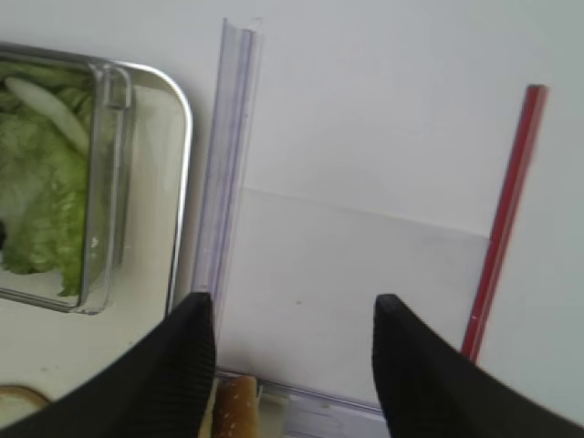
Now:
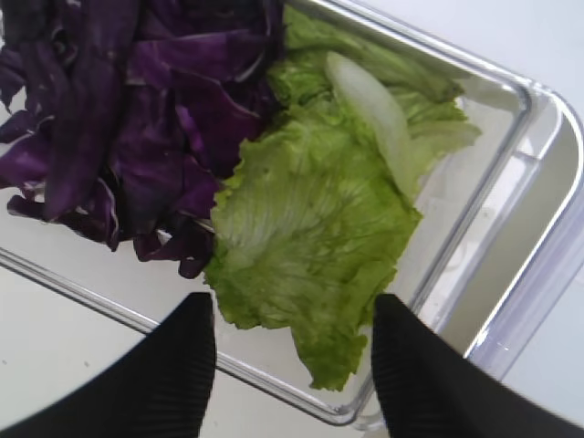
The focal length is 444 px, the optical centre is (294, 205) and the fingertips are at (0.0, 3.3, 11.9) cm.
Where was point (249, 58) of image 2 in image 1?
out of view
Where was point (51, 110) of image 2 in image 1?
out of view
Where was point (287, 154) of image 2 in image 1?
[5, 146]
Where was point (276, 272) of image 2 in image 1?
[32, 229]
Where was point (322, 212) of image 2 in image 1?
[45, 179]
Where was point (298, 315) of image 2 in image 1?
[50, 254]
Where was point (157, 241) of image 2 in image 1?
out of view
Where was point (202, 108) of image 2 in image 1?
out of view
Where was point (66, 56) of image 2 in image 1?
out of view
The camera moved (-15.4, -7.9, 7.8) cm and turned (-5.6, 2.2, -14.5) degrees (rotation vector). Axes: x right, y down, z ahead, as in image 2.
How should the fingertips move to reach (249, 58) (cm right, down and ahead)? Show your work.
Same point in image 1: out of view, so can't triangulate
Depth by eye ≈ 15.5 cm
Right of the camera = (x - centre x) · depth / focal length = (249 - 294) · 15.5 / 444 = -1.6 cm
Down from the camera = (y - centre y) · depth / focal length = (58 - 205) · 15.5 / 444 = -5.1 cm
From the fingertips = (right, down, depth) - fingertips = (-1.6, -5.1, 15.5) - (0.0, 3.3, 11.9) = (-1.6, -8.4, 3.6) cm
Between the fingers? no
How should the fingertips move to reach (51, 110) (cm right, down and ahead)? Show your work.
Same point in image 1: out of view, so can't triangulate
Depth by eye ≈ 18.0 cm
Right of the camera ≈ -9.7 cm
Down from the camera ≈ -3.8 cm
From the fingertips = (right, down, depth) - fingertips = (-9.7, -3.8, 18.0) - (0.0, 3.3, 11.9) = (-9.7, -7.1, 6.1) cm
Between the fingers? no
